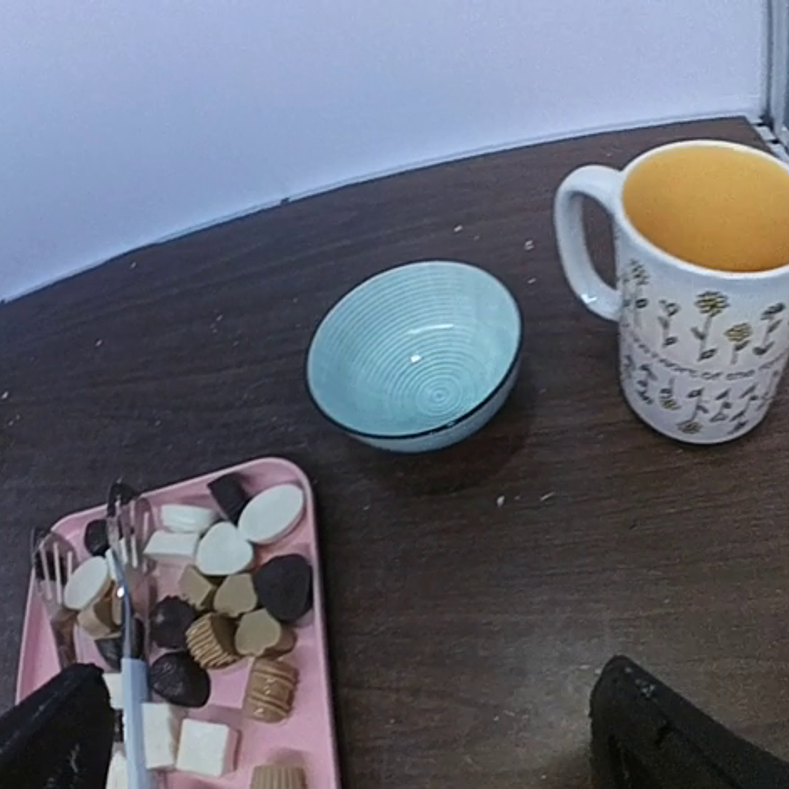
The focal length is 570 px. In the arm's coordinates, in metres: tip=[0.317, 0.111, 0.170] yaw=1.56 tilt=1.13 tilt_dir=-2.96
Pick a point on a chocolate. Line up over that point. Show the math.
Chocolate: pixel (285, 578)
Where the gripper would land: (488, 742)
Gap right in the image ≈ -0.088 m
Gap up in the image ≈ 0.085 m
Image right, in the arm's axes = (cos(yaw), sin(yaw)) = (cos(1.56), sin(1.56)) = (0.011, 1.000)
Image up, in the arm's axes = (-sin(yaw), cos(yaw)) = (-1.000, 0.011)
Move = gap right × image right + gap up × image up = -0.088 × (0.011, 1.000) + 0.085 × (-1.000, 0.011) = (-0.086, -0.087) m
Goal = tip + move = (0.317, 0.111) + (-0.086, -0.087) = (0.231, 0.024) m
Length of the move = √((-0.086)² + (-0.087)²) = 0.122 m
Lined up before the move (within 0.02 m)? 0.122 ≥ 0.02, so no
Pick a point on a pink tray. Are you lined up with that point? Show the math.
Pink tray: pixel (304, 737)
Where the gripper would land: (488, 742)
Gap right in the image ≈ -0.086 m
Gap up in the image ≈ 0.008 m
Image right, in the arm's axes = (cos(yaw), sin(yaw)) = (cos(1.56), sin(1.56)) = (0.011, 1.000)
Image up, in the arm's axes = (-sin(yaw), cos(yaw)) = (-1.000, 0.011)
Move = gap right × image right + gap up × image up = -0.086 × (0.011, 1.000) + 0.008 × (-1.000, 0.011) = (-0.009, -0.086) m
Goal = tip + move = (0.317, 0.111) + (-0.009, -0.086) = (0.308, 0.025) m
Length of the move = √((-0.009)² + (-0.086)²) = 0.086 m
Lined up (within 0.02 m)? 0.086 ≥ 0.02, so no
